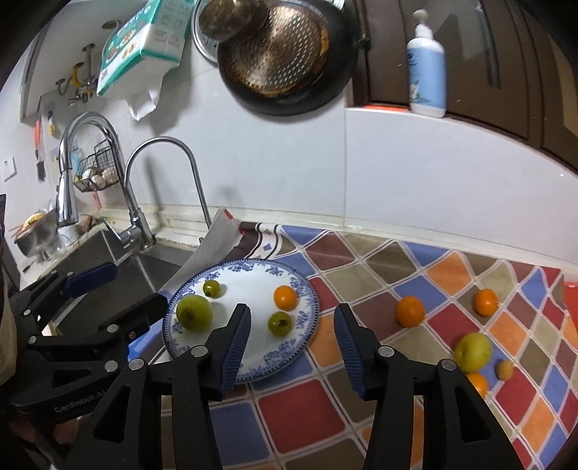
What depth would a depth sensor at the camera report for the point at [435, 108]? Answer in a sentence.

It's 9.1 inches away.

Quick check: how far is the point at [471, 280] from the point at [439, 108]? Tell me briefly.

Roughly 11.3 inches.

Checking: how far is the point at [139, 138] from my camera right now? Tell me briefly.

Close to 17.7 inches.

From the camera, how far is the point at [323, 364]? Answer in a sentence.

I'd say 8.9 inches.

